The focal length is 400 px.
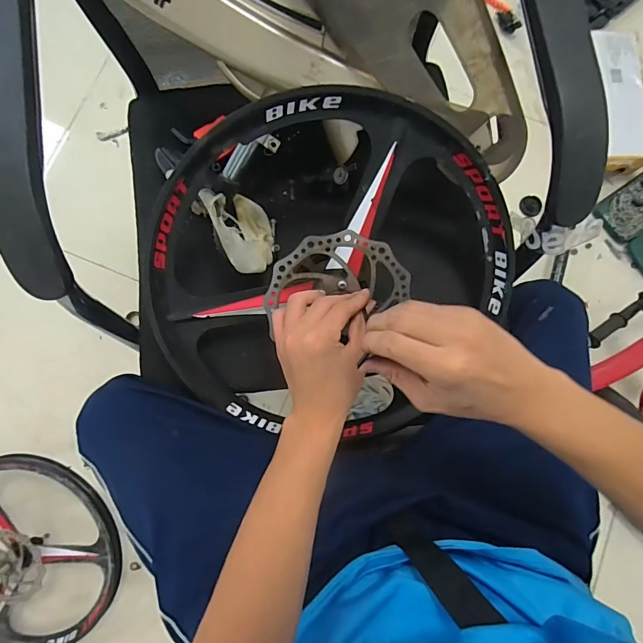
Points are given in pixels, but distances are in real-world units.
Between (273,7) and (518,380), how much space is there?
425 mm

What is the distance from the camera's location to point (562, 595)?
14.91 inches

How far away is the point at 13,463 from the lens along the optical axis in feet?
2.657

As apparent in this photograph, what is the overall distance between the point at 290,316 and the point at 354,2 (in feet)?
1.023

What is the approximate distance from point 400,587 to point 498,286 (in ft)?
1.096

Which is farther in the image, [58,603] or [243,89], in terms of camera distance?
[58,603]

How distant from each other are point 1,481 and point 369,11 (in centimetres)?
112.8

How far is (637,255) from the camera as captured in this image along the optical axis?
995 mm

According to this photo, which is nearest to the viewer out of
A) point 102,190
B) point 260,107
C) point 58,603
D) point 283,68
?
point 260,107

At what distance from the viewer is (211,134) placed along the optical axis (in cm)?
38.7

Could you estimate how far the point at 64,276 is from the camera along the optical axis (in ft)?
1.182

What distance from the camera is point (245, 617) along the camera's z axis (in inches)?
10.97

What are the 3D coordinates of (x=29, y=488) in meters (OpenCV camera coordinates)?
(-0.664, 0.380, 0.905)

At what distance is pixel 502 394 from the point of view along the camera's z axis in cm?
28.2

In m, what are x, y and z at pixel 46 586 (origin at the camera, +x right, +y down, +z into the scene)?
(-0.613, 0.593, 0.889)

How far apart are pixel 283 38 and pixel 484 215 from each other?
11.14 inches

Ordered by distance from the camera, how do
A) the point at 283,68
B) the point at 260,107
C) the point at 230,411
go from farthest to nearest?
the point at 230,411
the point at 283,68
the point at 260,107

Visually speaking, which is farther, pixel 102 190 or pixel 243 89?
pixel 102 190

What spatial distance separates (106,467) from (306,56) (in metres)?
0.496

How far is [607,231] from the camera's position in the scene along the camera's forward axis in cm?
101.5

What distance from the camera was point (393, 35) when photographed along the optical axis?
1.309 ft

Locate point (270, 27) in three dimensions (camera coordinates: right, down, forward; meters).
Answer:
(-0.053, -0.300, 0.407)

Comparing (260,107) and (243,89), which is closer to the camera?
(260,107)
